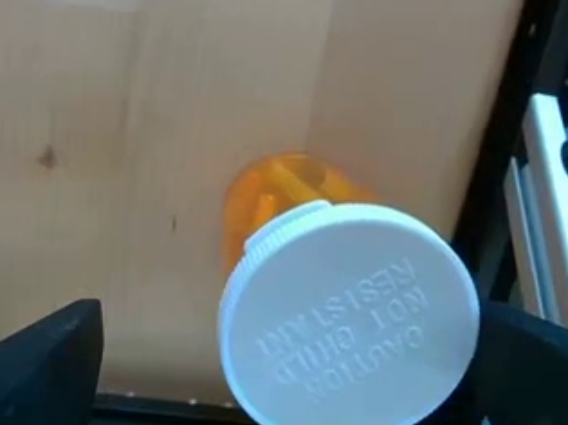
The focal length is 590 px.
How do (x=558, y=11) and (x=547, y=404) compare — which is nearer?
(x=547, y=404)

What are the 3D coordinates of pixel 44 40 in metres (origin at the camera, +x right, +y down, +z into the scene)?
(-0.060, -0.043, 0.141)

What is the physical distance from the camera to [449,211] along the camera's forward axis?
175mm

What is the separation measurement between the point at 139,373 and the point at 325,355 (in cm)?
9.8

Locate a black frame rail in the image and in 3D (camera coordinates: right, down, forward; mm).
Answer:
[522, 94], at (63, -32, 164)

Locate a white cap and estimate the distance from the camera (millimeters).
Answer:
(352, 325), 94 millimeters

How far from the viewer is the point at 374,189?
6.63 inches

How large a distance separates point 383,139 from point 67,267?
95mm

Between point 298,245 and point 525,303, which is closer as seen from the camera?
point 298,245

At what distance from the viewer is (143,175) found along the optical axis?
0.510 ft

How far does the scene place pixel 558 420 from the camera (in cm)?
8.0

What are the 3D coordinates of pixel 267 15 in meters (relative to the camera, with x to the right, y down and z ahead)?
(-0.004, -0.050, 0.148)

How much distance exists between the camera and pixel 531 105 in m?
0.162

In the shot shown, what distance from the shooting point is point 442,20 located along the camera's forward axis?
0.515ft

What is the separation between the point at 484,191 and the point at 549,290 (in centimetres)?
3.6

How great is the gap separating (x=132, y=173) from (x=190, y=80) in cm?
2.9

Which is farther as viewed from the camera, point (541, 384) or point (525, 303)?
point (525, 303)

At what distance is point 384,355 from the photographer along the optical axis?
0.096 meters

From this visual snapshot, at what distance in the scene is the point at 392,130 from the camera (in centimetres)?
16.4
